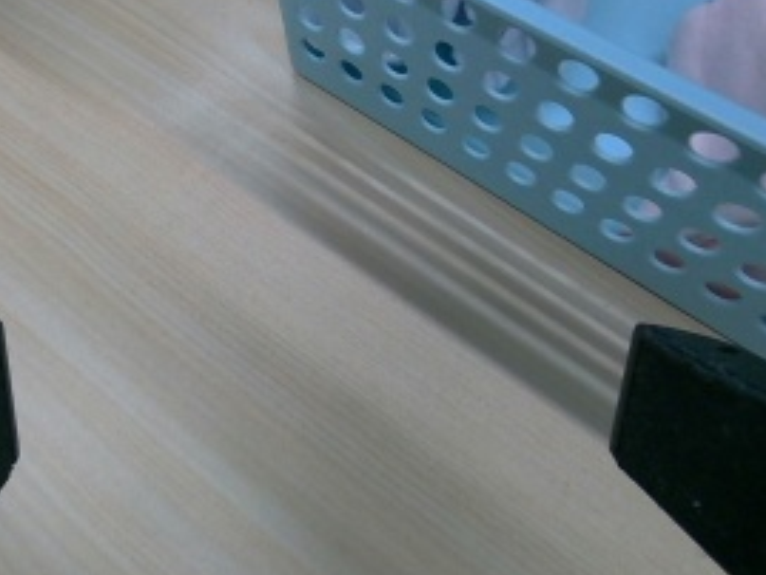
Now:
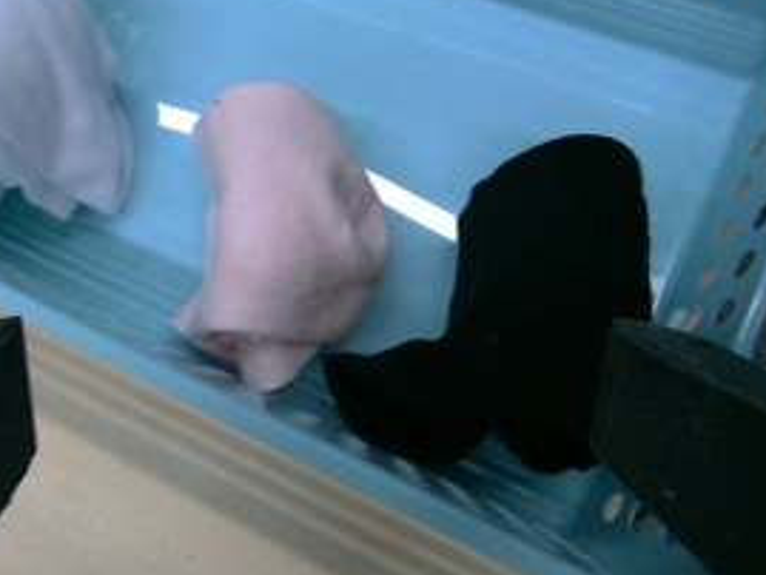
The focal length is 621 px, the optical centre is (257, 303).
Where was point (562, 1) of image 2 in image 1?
out of view
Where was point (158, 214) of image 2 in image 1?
hidden
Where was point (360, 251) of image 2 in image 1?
out of view
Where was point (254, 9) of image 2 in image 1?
out of view
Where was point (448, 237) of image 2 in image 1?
out of view
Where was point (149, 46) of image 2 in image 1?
out of view
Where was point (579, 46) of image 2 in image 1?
out of view
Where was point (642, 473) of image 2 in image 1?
on the gripper
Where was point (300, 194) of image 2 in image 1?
out of view
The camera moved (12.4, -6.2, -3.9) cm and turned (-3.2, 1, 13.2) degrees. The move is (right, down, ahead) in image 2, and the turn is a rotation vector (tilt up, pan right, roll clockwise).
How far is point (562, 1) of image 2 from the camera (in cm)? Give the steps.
In image 1: out of view, so can't triangulate
Depth by eye ≈ 22.6 cm
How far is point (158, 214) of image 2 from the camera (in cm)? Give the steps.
In image 1: hidden, so can't triangulate
Depth by eye ≈ 23.8 cm
